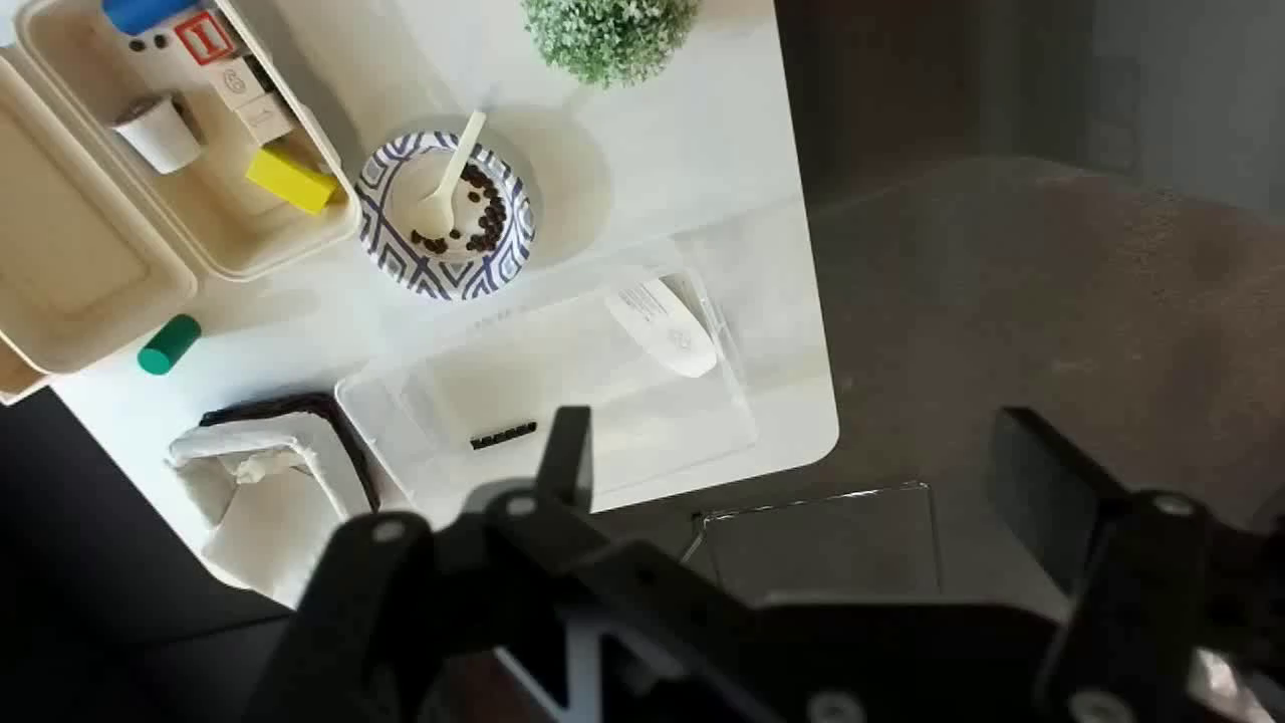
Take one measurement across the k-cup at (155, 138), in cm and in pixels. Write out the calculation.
True span: about 4.3 cm
Opposite edges: (140, 154), (180, 114)
Span in the image = sqrt((180 - 140)^2 + (154 - 114)^2) = 57 px
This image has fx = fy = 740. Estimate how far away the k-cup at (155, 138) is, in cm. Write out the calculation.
Distance from the camera = focal length * true span / span in the image = 740 * 4.3 / 57 = 55.8 cm
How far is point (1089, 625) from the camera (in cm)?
8.3
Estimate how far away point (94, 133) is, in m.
0.572
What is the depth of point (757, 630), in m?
0.081
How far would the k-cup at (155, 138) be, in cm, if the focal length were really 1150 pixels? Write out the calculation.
Distance from the camera = focal length * true span / span in the image = 1150 * 4.3 / 57 = 86.8 cm
